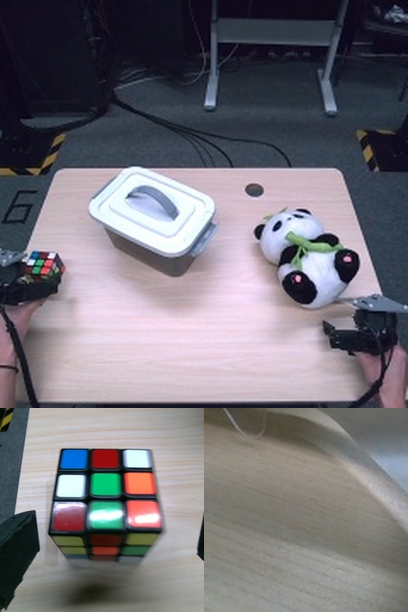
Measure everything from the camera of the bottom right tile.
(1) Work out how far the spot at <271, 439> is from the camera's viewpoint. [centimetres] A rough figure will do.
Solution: 12 centimetres
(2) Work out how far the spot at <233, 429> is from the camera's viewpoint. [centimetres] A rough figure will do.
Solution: 12 centimetres
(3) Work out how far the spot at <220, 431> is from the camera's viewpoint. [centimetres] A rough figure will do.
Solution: 11 centimetres
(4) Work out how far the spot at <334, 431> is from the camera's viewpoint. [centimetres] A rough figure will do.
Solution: 12 centimetres
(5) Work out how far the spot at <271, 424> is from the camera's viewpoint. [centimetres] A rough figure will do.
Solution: 12 centimetres
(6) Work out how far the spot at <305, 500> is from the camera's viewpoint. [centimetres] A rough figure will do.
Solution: 11 centimetres
